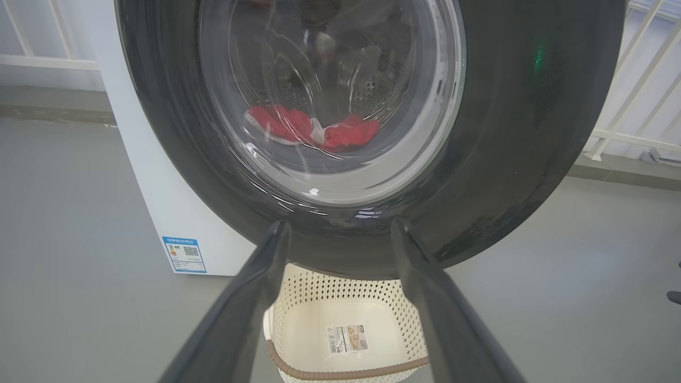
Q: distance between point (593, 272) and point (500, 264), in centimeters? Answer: 29.5 centimeters.
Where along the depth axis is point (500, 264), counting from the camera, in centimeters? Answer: 71.9 centimeters.
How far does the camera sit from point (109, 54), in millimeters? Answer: 313 millimeters.
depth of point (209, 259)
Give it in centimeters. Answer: 54.5 centimeters.
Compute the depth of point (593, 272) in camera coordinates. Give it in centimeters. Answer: 72.7 centimeters.
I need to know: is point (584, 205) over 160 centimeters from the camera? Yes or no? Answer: No.
